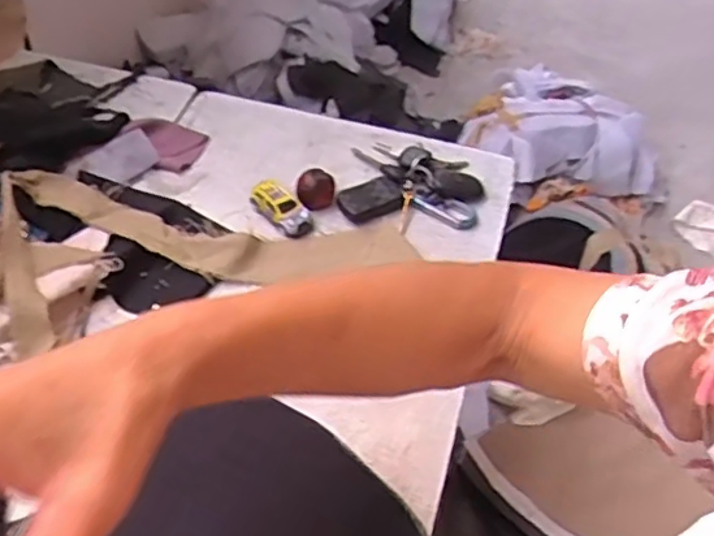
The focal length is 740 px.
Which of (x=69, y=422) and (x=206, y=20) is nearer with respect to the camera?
(x=69, y=422)

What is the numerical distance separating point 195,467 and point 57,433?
0.574ft

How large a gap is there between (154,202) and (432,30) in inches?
40.28

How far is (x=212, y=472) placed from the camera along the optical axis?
387 mm

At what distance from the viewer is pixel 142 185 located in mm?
675

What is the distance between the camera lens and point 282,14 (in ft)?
4.28

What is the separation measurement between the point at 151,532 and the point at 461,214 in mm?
395

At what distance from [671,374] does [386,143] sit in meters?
0.47

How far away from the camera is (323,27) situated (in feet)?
4.36

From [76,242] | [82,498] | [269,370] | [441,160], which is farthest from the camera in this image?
[441,160]

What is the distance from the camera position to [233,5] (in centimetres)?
135.4

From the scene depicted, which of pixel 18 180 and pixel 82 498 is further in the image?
pixel 18 180

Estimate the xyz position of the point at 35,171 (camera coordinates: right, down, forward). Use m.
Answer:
(-0.274, -0.083, 0.633)

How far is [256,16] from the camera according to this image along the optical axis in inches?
51.42

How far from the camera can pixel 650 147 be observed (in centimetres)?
126.7

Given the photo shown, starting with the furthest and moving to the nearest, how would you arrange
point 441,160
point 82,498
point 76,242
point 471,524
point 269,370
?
point 471,524, point 441,160, point 76,242, point 269,370, point 82,498

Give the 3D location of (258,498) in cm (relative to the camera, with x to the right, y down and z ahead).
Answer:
(-5.1, 11.9, 38.2)

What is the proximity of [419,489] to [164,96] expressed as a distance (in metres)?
0.49

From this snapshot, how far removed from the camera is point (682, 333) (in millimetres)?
294

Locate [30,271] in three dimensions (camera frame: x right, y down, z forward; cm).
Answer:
(-25.2, 0.2, 57.1)

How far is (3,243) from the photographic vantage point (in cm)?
57.4

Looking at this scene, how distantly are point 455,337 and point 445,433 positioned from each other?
19.0cm

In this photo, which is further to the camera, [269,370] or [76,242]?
[76,242]
